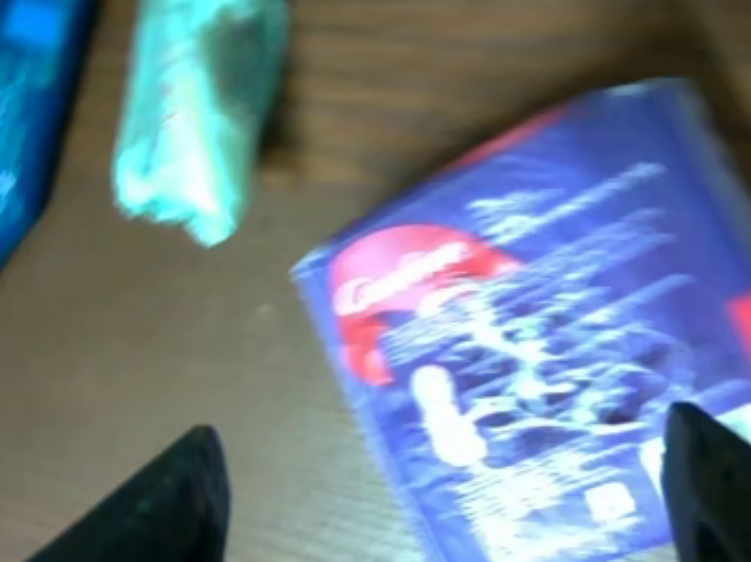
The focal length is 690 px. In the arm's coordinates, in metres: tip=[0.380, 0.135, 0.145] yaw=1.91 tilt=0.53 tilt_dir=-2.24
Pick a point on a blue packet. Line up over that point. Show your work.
Blue packet: at (15, 34)
Where the gripper would land: (532, 357)
Gap right in the picture ~ -0.211 m
Gap up in the picture ~ 0.112 m
Picture right, in the arm's axes = (cos(yaw), sin(yaw)) = (cos(1.91), sin(1.91)) = (-0.333, 0.943)
Picture up, in the arm's axes = (-sin(yaw), cos(yaw)) = (-0.943, -0.333)
Move = gap right * picture right + gap up * picture up = -0.211 * (-0.333, 0.943) + 0.112 * (-0.943, -0.333) = (-0.035, -0.236) m
Goal = tip + move = (0.380, 0.135) + (-0.035, -0.236) = (0.345, -0.101) m
Distance to move = sqrt((-0.035)**2 + (-0.236)**2) = 0.239 m
Lined up before the move (within 0.02 m)? 0.239 >= 0.02, so no
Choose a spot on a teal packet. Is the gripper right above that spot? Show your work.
Teal packet: at (208, 47)
Where the gripper would land: (532, 357)
Gap right in the picture ~ -0.112 m
Gap up in the picture ~ 0.096 m
Picture right, in the arm's axes = (cos(yaw), sin(yaw)) = (cos(1.91), sin(1.91)) = (-0.333, 0.943)
Picture up, in the arm's axes = (-sin(yaw), cos(yaw)) = (-0.943, -0.333)
Move = gap right * picture right + gap up * picture up = -0.112 * (-0.333, 0.943) + 0.096 * (-0.943, -0.333) = (-0.053, -0.138) m
Goal = tip + move = (0.380, 0.135) + (-0.053, -0.138) = (0.327, -0.003) m
Distance to move = sqrt((-0.053)**2 + (-0.138)**2) = 0.148 m
Lined up (within 0.02 m)? 0.148 >= 0.02, so no
